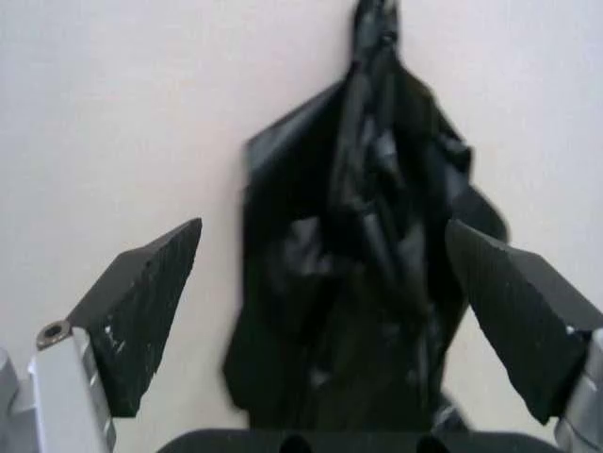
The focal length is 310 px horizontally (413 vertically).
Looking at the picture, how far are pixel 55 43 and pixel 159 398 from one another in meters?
0.256

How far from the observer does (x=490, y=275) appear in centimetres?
9.8

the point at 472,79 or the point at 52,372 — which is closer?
the point at 52,372

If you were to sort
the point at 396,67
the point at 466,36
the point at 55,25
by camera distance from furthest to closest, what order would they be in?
the point at 466,36 → the point at 396,67 → the point at 55,25

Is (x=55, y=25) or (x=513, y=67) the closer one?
(x=55, y=25)

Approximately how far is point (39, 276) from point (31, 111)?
0.100 metres

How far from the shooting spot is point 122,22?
0.235 metres

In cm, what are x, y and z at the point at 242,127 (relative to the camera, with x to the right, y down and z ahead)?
(-5.5, -7.2, 28.9)

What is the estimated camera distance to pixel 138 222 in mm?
273

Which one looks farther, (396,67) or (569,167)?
(569,167)

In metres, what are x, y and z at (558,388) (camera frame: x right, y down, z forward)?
(0.064, 0.030, 0.076)

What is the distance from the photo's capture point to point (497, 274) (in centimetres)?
9.5

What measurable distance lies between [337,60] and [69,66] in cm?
23.0

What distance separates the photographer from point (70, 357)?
65mm

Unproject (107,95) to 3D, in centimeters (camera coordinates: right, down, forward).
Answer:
(-15.5, -8.0, 24.3)

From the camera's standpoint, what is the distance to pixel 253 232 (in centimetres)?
28.3

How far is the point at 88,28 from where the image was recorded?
228 mm

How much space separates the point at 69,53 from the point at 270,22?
0.161 meters

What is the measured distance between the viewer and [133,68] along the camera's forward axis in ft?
0.803

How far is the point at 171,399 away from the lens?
0.323 m

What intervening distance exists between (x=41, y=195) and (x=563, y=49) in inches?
25.00

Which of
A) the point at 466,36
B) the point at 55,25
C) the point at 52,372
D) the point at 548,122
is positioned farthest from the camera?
the point at 548,122
